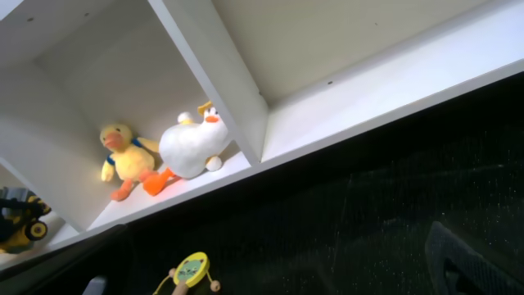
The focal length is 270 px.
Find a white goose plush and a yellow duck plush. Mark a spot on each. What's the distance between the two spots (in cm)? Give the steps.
White goose plush: at (193, 142), depth: about 35.1 cm
Yellow duck plush: at (129, 160), depth: about 47.2 cm
Offset in the image plane: about 14.6 cm
Depth offset = 47.2 - 35.1 = 12.1 cm
Total distance = sqrt(offset in the image plane^2 + depth offset^2) = sqrt(14.6^2 + 12.1^2) = 19.0 cm
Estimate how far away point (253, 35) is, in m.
0.436
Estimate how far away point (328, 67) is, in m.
0.459
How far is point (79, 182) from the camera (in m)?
0.448
